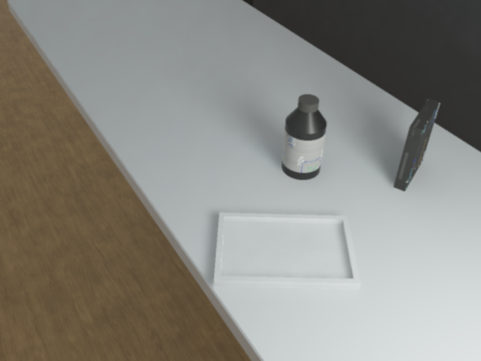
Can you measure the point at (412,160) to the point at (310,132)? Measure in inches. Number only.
6.1
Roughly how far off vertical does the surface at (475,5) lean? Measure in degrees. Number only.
0
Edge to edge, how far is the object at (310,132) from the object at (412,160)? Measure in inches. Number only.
4.5
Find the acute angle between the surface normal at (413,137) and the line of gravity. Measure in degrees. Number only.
90
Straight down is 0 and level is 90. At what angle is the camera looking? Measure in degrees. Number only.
50
